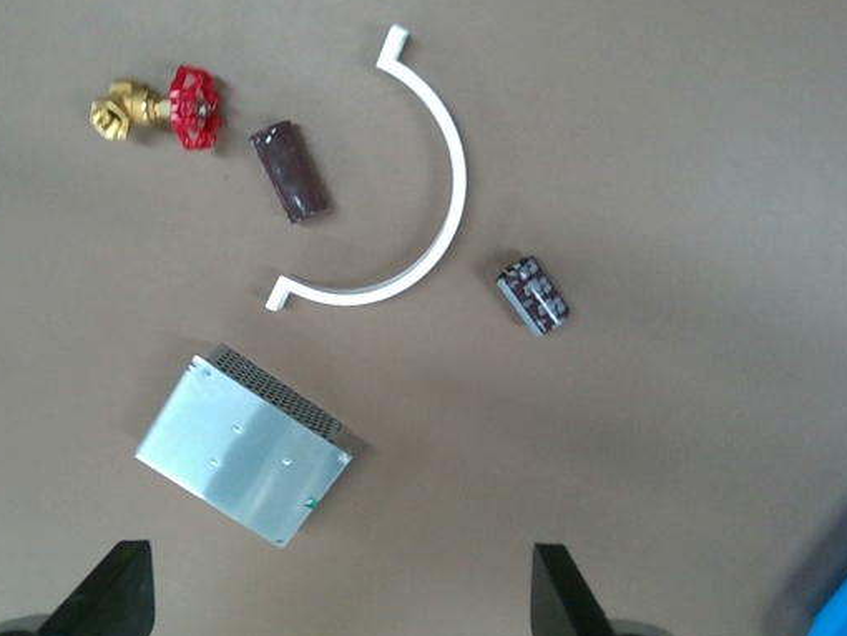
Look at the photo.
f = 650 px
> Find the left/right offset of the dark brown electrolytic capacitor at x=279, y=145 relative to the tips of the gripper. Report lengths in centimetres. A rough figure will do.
Left 6 cm
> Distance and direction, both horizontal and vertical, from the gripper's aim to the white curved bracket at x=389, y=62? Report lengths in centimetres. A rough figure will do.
Right 1 cm, up 21 cm
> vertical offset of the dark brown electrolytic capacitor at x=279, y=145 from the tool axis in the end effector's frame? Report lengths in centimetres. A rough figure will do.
Up 16 cm
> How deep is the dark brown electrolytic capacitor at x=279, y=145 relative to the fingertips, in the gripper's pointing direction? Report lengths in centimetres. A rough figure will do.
26 cm
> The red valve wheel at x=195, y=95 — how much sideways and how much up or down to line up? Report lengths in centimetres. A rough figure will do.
Left 10 cm, up 19 cm
